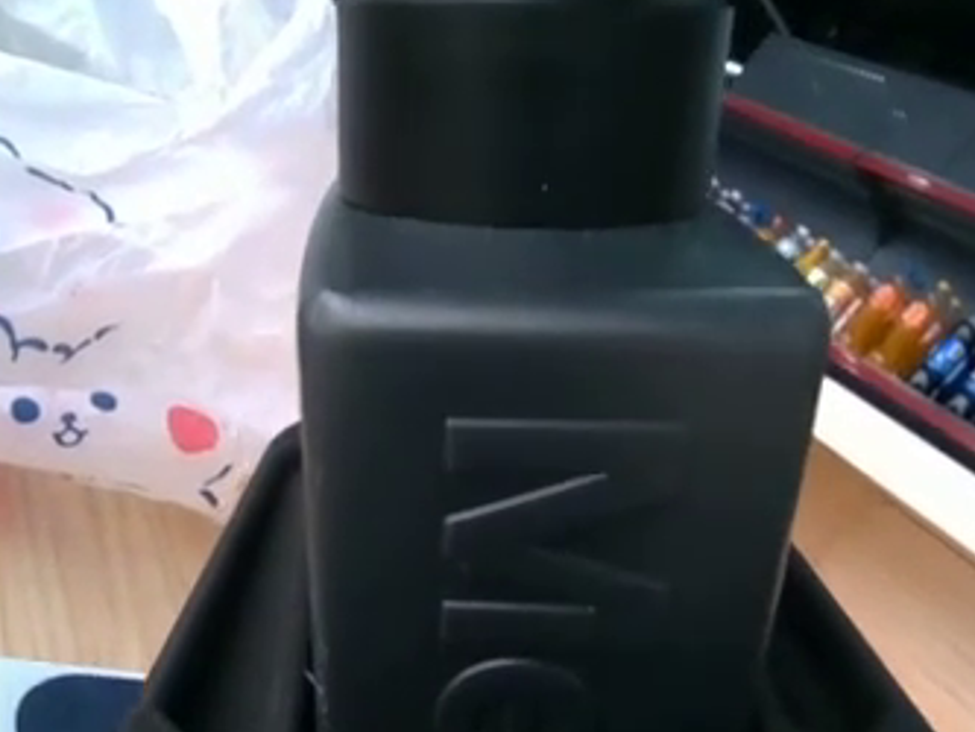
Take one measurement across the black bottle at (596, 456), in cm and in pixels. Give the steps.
True span ≈ 3.4 cm
Endpoints: (306, 416), (796, 484)
Span in the image = √((796 - 306)² + (484 - 416)²) = 495 px
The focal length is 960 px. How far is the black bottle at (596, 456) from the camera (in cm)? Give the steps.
Depth = focal length × true span / span in the image = 960 × 3.4 / 495 = 6.6 cm
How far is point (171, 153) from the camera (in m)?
0.227
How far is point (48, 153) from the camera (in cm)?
21.9
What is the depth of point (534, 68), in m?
0.064
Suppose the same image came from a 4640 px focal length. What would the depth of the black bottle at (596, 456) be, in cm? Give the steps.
Depth = focal length × true span / span in the image = 4640 × 3.4 / 495 = 31.9 cm
